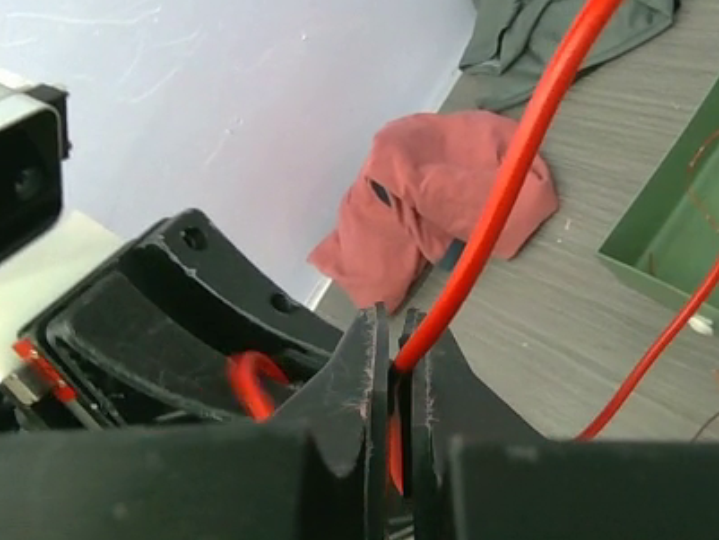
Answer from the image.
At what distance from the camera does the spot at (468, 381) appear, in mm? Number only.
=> 101
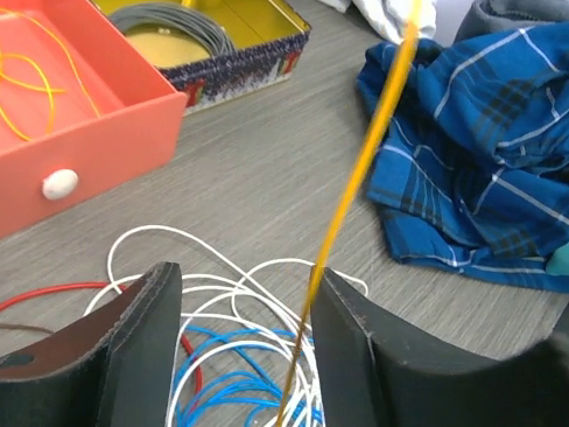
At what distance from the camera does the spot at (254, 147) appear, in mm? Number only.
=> 376
